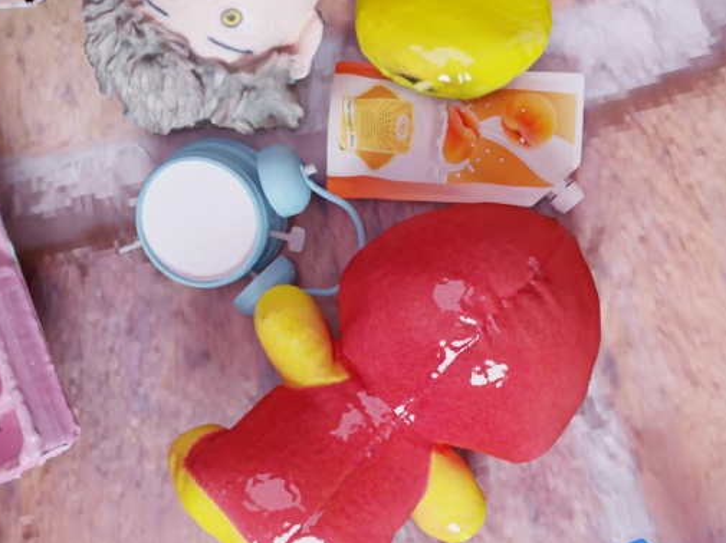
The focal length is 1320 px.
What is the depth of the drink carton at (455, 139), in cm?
64.1
